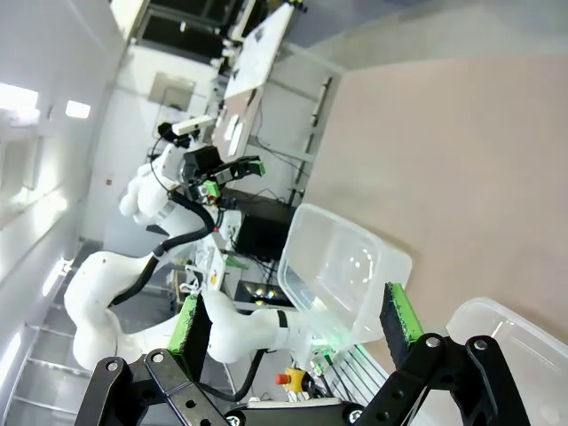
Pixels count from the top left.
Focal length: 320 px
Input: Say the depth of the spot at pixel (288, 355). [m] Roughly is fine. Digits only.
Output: 2.7
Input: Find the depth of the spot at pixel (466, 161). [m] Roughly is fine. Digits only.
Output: 0.5
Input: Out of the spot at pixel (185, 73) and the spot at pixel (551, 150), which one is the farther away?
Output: spot at pixel (185, 73)
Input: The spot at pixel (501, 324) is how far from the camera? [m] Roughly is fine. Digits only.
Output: 0.4
